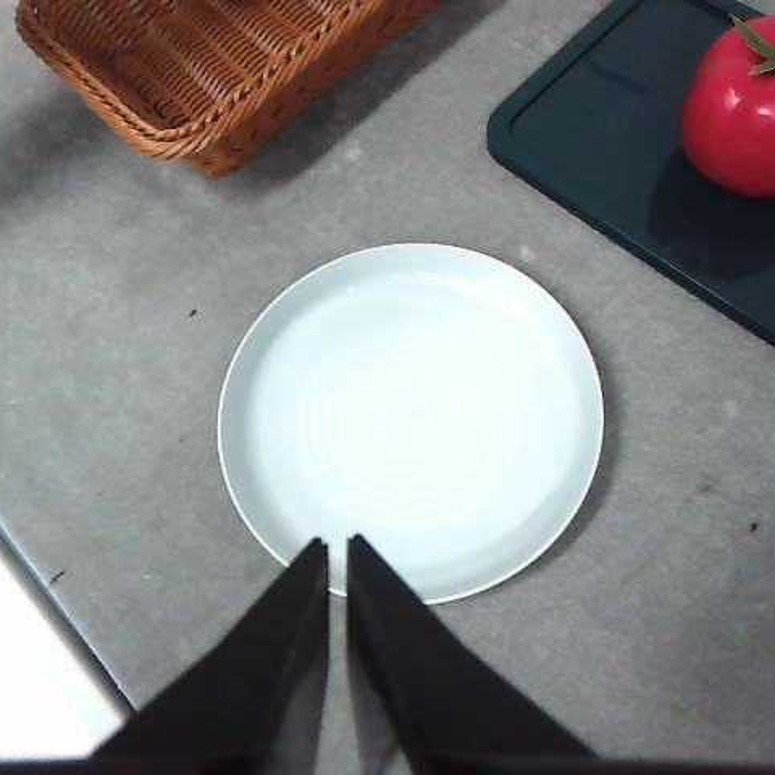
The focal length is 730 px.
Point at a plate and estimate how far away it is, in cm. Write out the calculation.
Position in the image: (412, 394)
Opposite edges: (221, 403), (600, 438)
Apparent span = √((600 − 221)² + (438 − 403)²) = 381 px
Real span ≈ 18.5 cm
Distance = focal length × real span / apparent span = 730 × 18.5 / 381 = 35.4 cm
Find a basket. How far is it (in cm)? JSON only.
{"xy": [194, 79], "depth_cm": 47.8}
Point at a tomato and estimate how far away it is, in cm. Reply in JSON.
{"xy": [761, 105], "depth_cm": 32.3}
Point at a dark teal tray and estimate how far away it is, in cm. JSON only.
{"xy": [585, 129], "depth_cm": 40.9}
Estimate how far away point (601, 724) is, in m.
0.301
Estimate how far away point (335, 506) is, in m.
0.354
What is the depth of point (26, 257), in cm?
45.9
